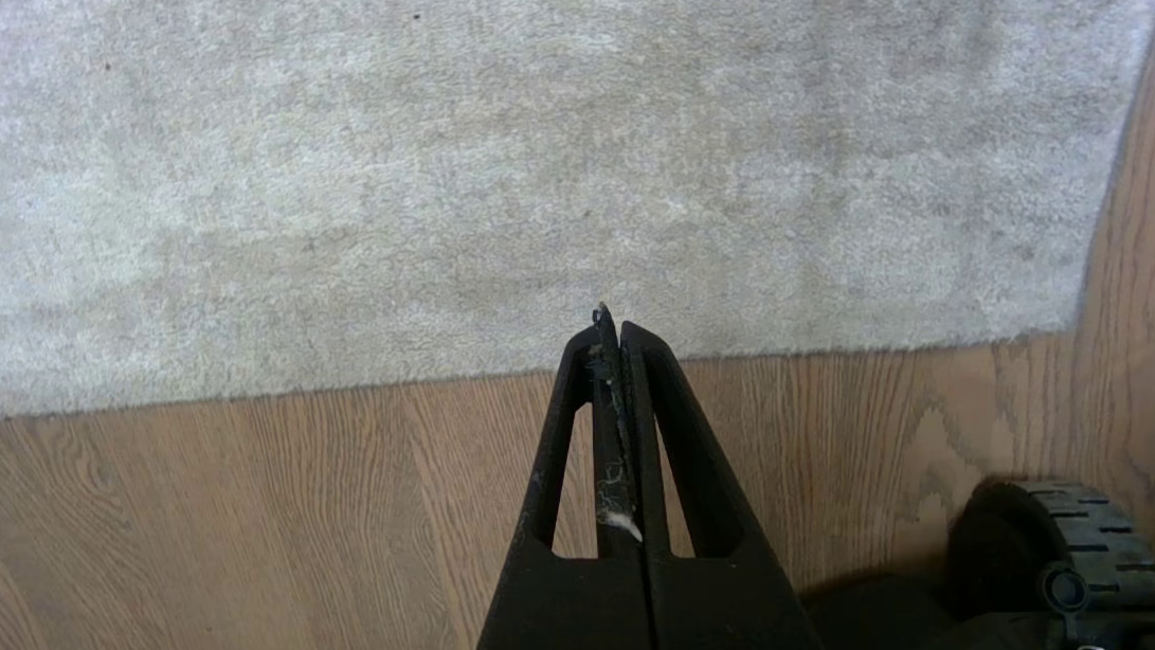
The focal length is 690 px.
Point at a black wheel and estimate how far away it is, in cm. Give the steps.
Location: (1033, 524)
Edges: (948, 550), (1144, 542)
Apparent span = √((1144 − 948)² + (550 − 542)²) = 196 px
Actual span ≈ 13.4 cm
Depth = focal length × actual span / apparent span = 690 × 13.4 / 196 = 47.2 cm
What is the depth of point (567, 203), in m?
0.455
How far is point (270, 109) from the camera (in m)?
0.437
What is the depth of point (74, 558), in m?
0.603
